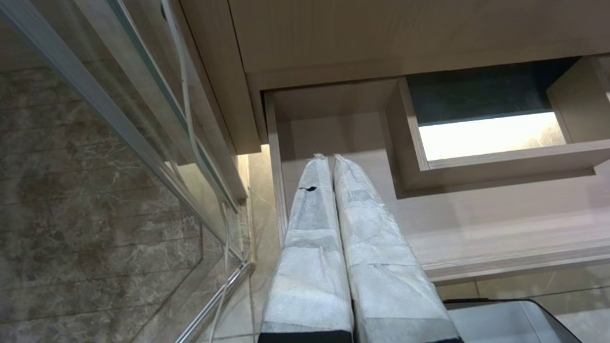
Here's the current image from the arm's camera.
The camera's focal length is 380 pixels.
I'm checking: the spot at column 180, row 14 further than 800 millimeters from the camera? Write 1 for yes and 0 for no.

0

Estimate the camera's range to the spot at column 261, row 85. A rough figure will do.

That's 663 millimeters.

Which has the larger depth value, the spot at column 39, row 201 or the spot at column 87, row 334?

Looks like the spot at column 39, row 201.

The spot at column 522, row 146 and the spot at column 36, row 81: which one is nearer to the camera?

The spot at column 522, row 146 is closest.

